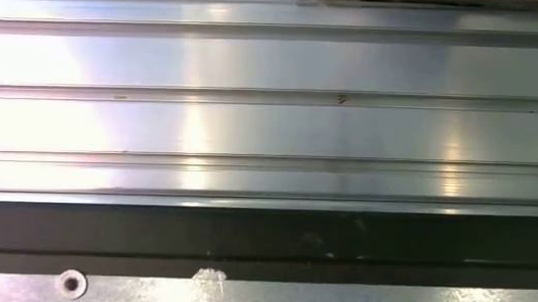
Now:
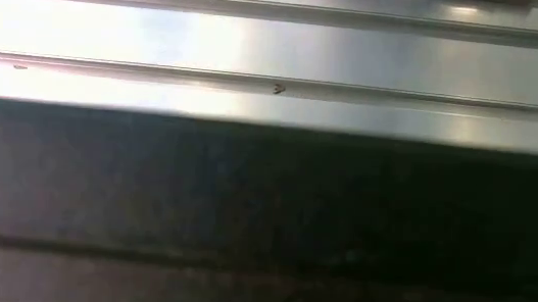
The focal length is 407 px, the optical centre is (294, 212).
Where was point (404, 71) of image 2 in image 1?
[448, 78]
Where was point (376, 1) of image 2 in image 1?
[420, 18]
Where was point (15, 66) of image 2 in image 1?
[117, 97]
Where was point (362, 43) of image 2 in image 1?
[411, 55]
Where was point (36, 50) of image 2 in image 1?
[134, 82]
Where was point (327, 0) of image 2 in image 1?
[378, 20]
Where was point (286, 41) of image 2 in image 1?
[346, 58]
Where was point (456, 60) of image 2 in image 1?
[491, 65]
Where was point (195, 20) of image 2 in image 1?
[267, 46]
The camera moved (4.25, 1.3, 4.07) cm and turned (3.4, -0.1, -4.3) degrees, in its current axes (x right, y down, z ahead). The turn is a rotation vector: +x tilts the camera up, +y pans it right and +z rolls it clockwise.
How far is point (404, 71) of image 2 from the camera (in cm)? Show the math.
Match in image 1: (448, 78)
Lens distortion: small
With the camera's turn undone = (448, 78) rotated by (-3.4, 0.1, 4.3) degrees = (455, 116)
Disparity in x = 455 - 404 = 51 px
Pixels from centre = 455 - 294 = 161 px
Depth = (focal length · move right - pixels from centre · move ahead) / disparity = (407 · 4.25 - 161 · 4.07) / 51 = (1729.75 - 655.27) / 51 = 1074.48 / 51 = 21.1 cm
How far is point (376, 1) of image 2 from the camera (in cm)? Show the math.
Match in image 1: (420, 18)
Lens distortion: small
With the camera's turn undone = (420, 18) rotated by (-3.4, 0.1, 4.3) degrees = (431, 56)
Disparity in x = 431 - 376 = 55 px
Pixels from centre = 431 - 294 = 137 px
Depth = (focal length · move right - pixels from centre · move ahead) / disparity = (407 · 4.25 - 137 · 4.07) / 55 = (1729.75 - 557.59) / 55 = 1172.16 / 55 = 21.3 cm
